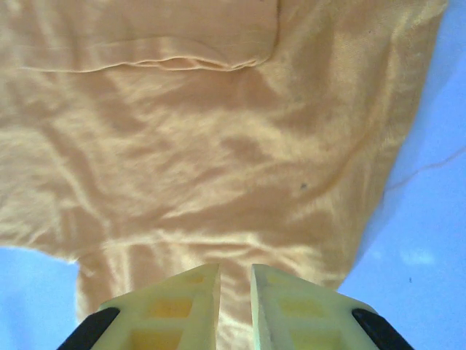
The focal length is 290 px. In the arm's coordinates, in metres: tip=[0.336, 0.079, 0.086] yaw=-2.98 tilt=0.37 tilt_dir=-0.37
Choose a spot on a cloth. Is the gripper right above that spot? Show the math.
Cloth: pixel (245, 156)
Spot straight below the gripper: (276, 202)
Gap right in the image: about -0.018 m
Gap up in the image: about 0.024 m
Image right, in the arm's axes = (cos(yaw), sin(yaw)) = (cos(-2.98), sin(-2.98)) = (-0.987, -0.161)
Image up, in the arm's axes = (-sin(yaw), cos(yaw)) = (0.161, -0.987)
Move = gap right * image right + gap up * image up = -0.018 * (-0.987, -0.161) + 0.024 * (0.161, -0.987) = (0.022, -0.021) m
Target = tip + move = (0.336, 0.079) + (0.022, -0.021) = (0.358, 0.058) m
Distance to move = sqrt(0.022^2 + (-0.021)^2) = 0.030 m
Lined up (within 0.02 m)? 0.030 >= 0.02, so no
